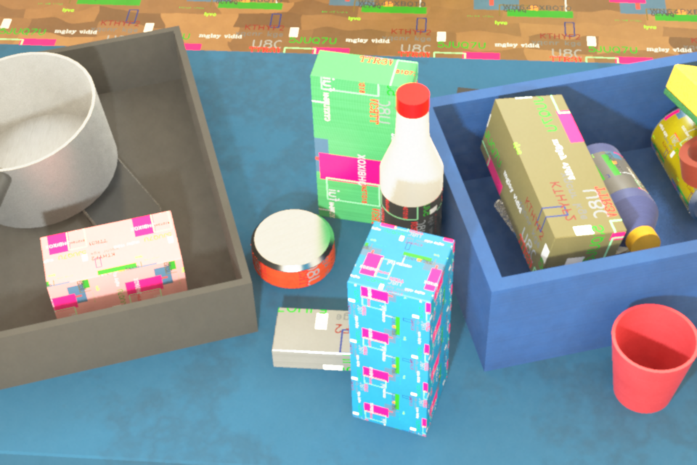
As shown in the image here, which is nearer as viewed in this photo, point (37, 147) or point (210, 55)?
point (37, 147)

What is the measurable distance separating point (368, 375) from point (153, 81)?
54.1 centimetres

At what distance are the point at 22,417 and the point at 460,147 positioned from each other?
521mm

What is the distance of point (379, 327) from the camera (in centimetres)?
106.3

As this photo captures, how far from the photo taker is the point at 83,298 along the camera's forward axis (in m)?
1.216

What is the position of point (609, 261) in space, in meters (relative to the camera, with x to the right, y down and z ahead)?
(0.235, 0.026, 1.140)

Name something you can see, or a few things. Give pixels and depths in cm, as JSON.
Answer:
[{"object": "box", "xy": [311, 339], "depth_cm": 120.6}]

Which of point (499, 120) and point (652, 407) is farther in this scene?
point (499, 120)

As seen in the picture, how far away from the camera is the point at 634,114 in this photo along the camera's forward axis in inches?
53.53

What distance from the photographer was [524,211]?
3.986ft

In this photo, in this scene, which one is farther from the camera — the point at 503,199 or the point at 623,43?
the point at 623,43

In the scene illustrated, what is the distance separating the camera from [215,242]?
132.5cm

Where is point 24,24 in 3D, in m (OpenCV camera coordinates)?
(-0.747, -0.479, 2.915)

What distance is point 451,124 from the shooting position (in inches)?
51.51

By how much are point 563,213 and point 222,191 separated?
34.3 centimetres

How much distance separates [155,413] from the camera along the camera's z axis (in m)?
1.187

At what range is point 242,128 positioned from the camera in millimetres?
1445

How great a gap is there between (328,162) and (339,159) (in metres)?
0.013
